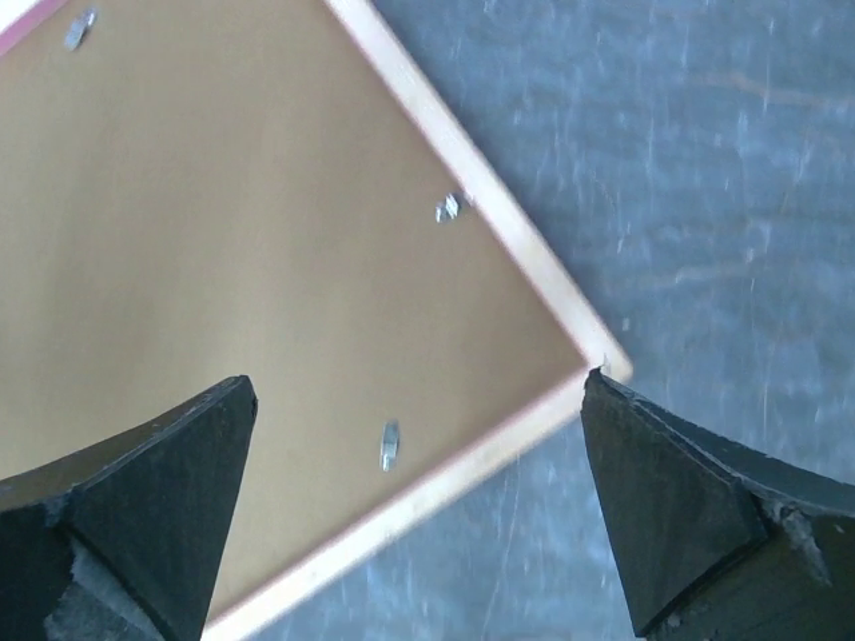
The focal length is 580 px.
Query: fingertips to the small metal clip @ x=390, y=434 under 30 centimetres?
Options: Yes | No
Result: Yes
Query: In which lateral direction, left or right, does the board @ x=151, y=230 sit relative to the gripper?
Options: left | right
Result: left
Query: Give the along-axis distance from the fingertip plane to the board.
Options: 7.4 centimetres | 14.7 centimetres
Result: 14.7 centimetres
